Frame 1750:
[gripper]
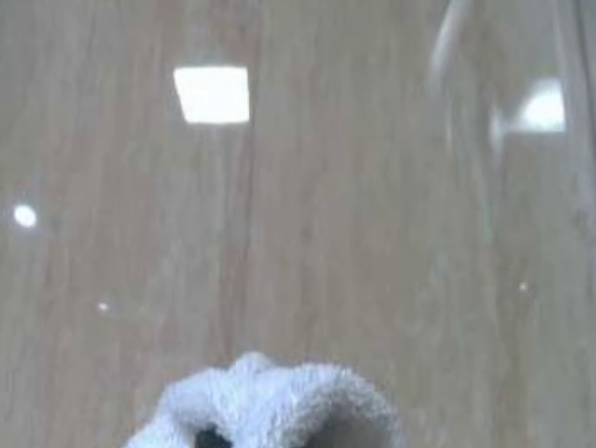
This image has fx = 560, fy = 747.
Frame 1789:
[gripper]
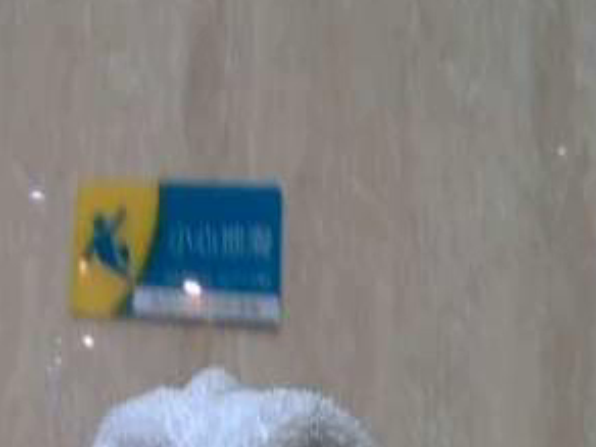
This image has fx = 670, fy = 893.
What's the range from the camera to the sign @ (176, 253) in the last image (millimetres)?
373mm
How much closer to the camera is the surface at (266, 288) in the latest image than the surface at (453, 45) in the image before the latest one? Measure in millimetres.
108mm
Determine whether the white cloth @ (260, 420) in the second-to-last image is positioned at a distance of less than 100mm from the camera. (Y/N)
N
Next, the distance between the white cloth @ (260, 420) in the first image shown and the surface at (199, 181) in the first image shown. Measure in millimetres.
285mm
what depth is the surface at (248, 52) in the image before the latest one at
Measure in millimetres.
475mm
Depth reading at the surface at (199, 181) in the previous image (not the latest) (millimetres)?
441mm
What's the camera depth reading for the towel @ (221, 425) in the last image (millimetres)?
176mm
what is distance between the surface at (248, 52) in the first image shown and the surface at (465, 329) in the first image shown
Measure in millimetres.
237mm
